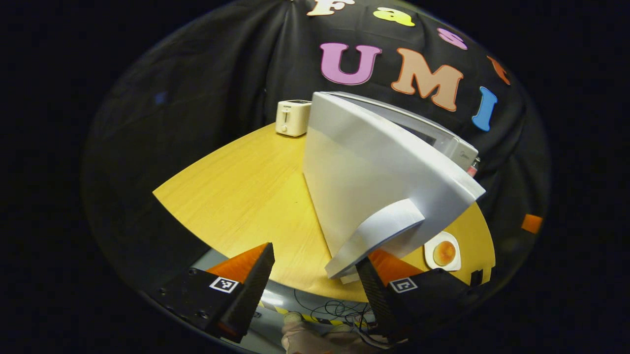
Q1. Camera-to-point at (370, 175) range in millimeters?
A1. 139

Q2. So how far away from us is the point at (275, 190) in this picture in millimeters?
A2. 367

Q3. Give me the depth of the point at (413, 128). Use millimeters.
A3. 262

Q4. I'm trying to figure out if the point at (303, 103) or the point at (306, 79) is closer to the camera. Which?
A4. point at (303, 103)

